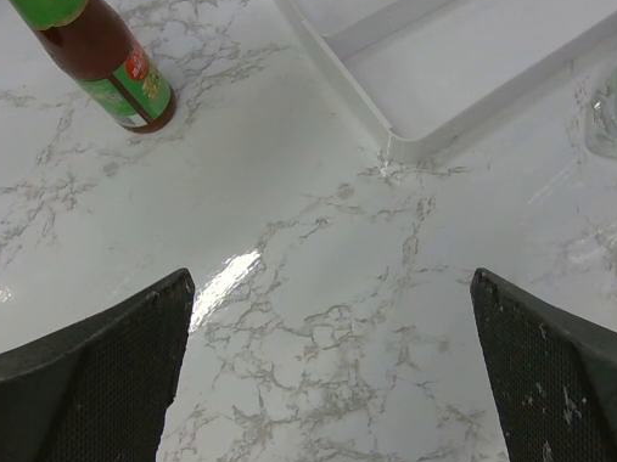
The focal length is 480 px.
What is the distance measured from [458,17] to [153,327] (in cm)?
37.6

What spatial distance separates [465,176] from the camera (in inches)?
14.02

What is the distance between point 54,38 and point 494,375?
0.974 feet

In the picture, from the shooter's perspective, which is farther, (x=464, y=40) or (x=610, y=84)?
(x=464, y=40)

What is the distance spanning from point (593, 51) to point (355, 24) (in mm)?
196

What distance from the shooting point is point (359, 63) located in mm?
389

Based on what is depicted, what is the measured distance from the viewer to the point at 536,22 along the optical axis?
0.380 meters

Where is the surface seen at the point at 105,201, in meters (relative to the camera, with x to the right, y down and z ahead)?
(-0.163, -0.024, 0.391)

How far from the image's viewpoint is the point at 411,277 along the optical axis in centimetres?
34.2

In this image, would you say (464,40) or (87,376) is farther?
(464,40)

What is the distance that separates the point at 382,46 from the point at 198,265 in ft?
0.763

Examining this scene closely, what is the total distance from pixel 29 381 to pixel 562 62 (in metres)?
0.403

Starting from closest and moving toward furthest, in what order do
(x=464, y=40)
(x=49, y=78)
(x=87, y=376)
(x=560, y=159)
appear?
(x=87, y=376), (x=560, y=159), (x=464, y=40), (x=49, y=78)

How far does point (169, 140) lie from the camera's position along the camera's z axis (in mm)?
398

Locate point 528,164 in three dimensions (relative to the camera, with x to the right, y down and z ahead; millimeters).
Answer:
(168, -51, 352)

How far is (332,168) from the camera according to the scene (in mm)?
372

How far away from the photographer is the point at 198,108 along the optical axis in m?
0.402

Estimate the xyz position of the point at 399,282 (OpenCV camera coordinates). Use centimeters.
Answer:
(6.6, 3.7, 34.2)

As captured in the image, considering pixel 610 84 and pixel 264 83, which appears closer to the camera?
pixel 610 84

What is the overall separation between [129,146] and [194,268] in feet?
0.399

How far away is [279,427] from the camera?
12.91 inches

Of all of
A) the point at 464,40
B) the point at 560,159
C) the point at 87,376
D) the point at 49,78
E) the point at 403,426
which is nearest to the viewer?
the point at 87,376

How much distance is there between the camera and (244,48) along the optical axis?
1.354 feet
